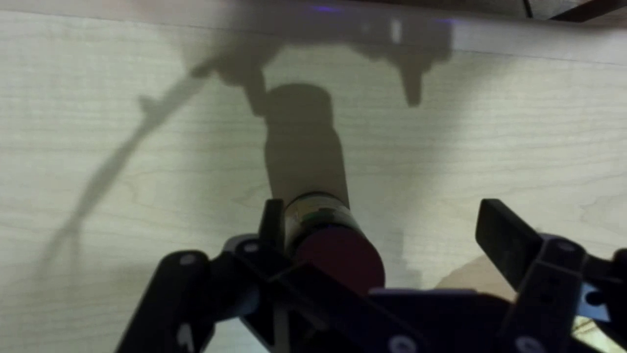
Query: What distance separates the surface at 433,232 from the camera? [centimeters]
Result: 24.3 cm
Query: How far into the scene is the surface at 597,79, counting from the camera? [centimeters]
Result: 23.4 cm
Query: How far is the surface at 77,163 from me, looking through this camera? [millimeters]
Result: 212 mm
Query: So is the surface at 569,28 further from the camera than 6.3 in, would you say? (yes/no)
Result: Yes
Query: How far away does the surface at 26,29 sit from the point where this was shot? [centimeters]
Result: 19.7 cm
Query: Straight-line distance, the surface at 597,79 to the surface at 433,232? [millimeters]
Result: 145 mm
